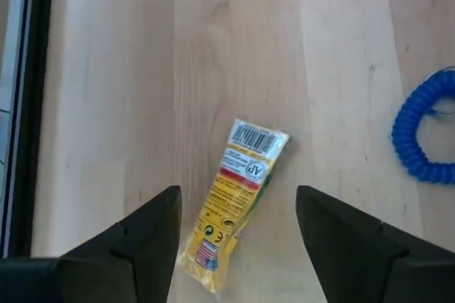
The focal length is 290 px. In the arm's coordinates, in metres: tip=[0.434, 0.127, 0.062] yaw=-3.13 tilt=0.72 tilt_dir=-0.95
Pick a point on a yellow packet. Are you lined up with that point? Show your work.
Yellow packet: pixel (234, 200)
Where the gripper would land, going straight down: (279, 200)
Gap right in the image ≈ -0.018 m
Gap up in the image ≈ 0.000 m
Image right, in the arm's axes = (cos(yaw), sin(yaw)) = (cos(-3.13), sin(-3.13)) = (-1.000, -0.012)
Image up, in the arm's axes = (-sin(yaw), cos(yaw)) = (0.012, -1.000)
Move = gap right × image right + gap up × image up = -0.018 × (-1.000, -0.012) + 0.000 × (0.012, -1.000) = (0.018, 0.000) m
Target = tip + move = (0.434, 0.127) + (0.018, 0.000) = (0.452, 0.127) m
Distance to move = √(0.018² + 0.000²) = 0.018 m
Lined up (within 0.02 m)? 0.018 < 0.02, so yes
